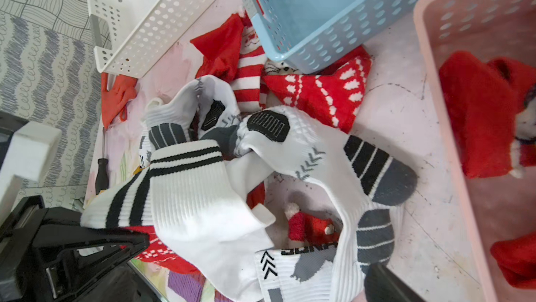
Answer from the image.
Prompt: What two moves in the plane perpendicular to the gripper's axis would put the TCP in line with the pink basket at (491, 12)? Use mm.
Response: right 196 mm, up 85 mm

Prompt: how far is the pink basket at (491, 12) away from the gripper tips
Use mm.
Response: 266 mm

